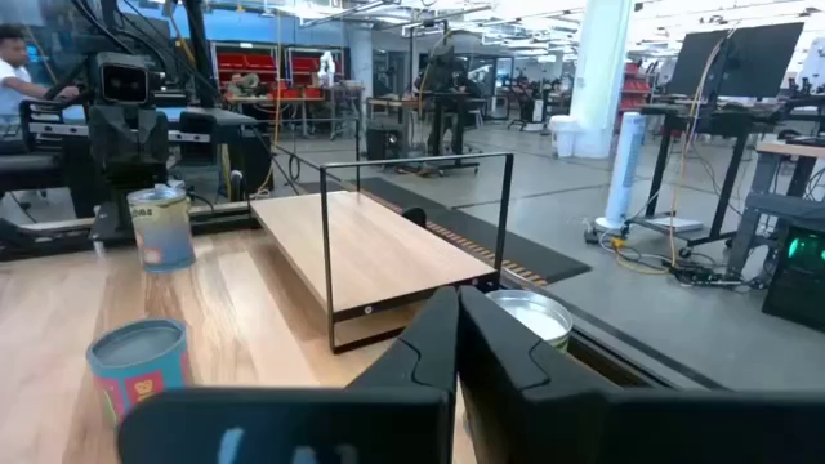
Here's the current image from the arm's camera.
Checking: how far is the can at 159,205 from my camera right now?
(A) 10 inches
(B) 21 inches
(C) 4 inches
(D) 2 inches
Answer: B
Figure out the length of the can at 159,205.
(A) 4 inches
(B) 3 inches
Answer: A
